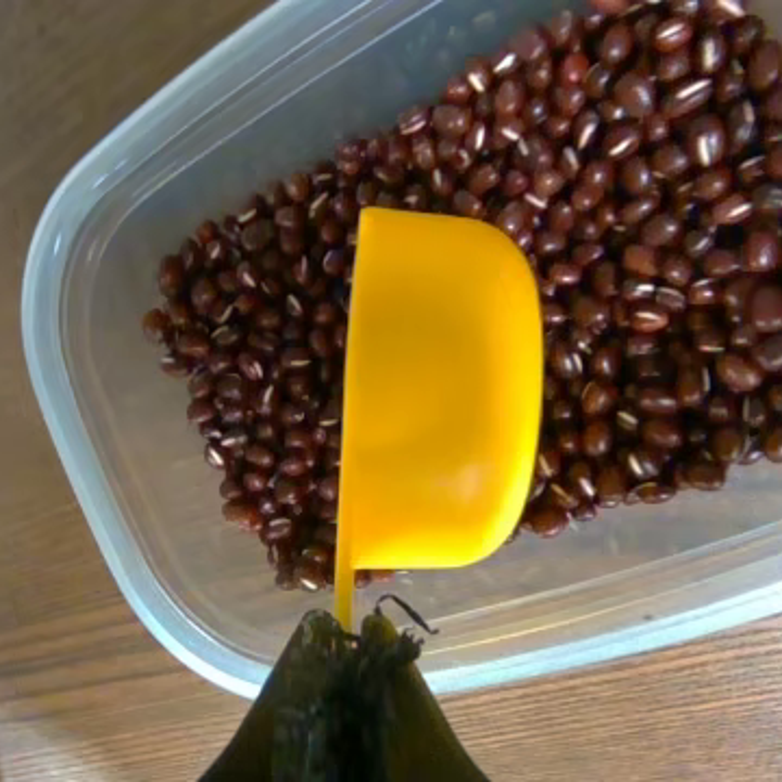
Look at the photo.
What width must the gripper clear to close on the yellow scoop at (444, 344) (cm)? ~3.0cm
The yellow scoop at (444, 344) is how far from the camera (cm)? ~10.4cm
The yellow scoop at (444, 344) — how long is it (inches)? ~2.2in
